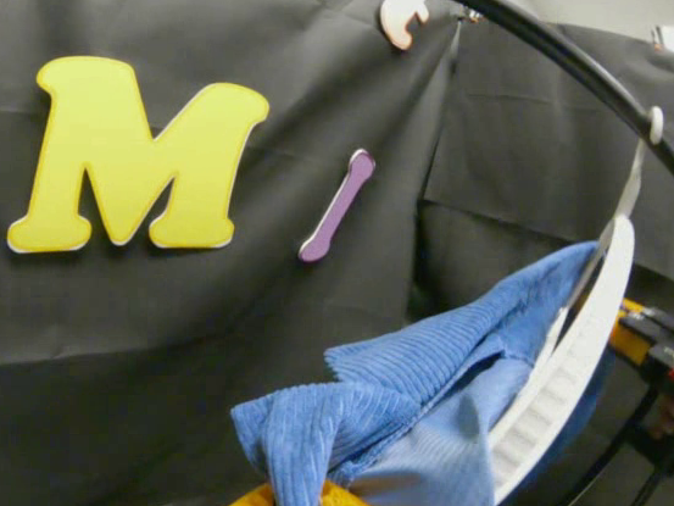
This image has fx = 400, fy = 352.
depth of pixel x=210, y=367
Answer in a sentence.
Answer: The camera is separated from pixel x=210, y=367 by 62.5 cm.
If you measured from the camera, would pixel x=23, y=413 or pixel x=252, y=366 be closer? Answer in a sentence.
Answer: Weighing pixel x=23, y=413 against pixel x=252, y=366 for camera distance, the nearer is pixel x=23, y=413.
Depth to pixel x=228, y=227, please. Answer in a sentence.
Answer: The distance between the lens and pixel x=228, y=227 is 56.1 cm.
